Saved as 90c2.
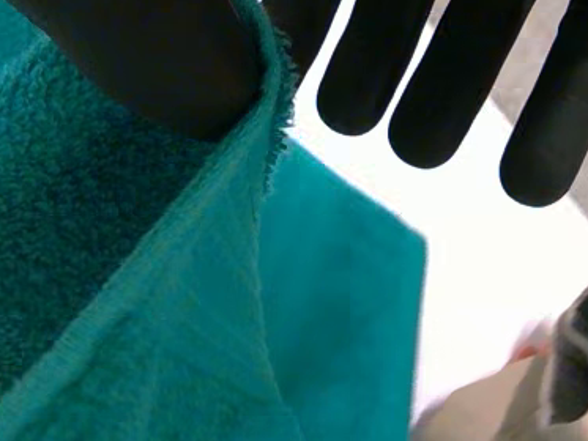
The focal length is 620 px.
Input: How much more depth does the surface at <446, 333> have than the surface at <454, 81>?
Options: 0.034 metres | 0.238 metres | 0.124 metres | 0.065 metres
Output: 0.238 metres
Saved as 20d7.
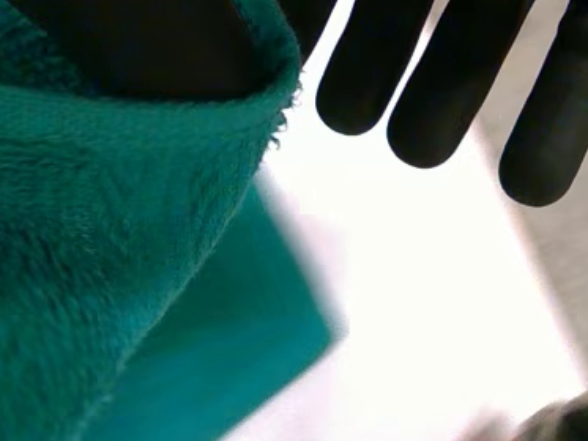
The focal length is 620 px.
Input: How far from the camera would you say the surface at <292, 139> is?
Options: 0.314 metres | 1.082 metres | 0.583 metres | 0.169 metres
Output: 0.314 metres
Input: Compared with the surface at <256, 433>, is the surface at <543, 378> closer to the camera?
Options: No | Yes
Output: No
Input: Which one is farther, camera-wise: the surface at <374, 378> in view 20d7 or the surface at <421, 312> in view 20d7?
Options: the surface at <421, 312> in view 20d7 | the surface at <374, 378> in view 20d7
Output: the surface at <421, 312> in view 20d7
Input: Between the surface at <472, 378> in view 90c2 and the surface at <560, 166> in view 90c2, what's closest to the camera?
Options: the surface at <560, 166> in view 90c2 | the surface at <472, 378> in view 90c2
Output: the surface at <560, 166> in view 90c2
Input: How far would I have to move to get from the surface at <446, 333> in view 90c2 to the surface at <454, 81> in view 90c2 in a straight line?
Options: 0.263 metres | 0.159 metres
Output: 0.263 metres
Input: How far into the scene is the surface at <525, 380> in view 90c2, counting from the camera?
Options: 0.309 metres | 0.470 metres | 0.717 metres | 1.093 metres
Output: 0.309 metres
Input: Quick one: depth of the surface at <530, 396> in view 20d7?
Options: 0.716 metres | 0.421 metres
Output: 0.421 metres
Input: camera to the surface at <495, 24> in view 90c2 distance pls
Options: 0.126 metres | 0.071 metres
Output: 0.126 metres
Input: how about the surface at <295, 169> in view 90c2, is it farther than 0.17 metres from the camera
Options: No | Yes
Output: Yes
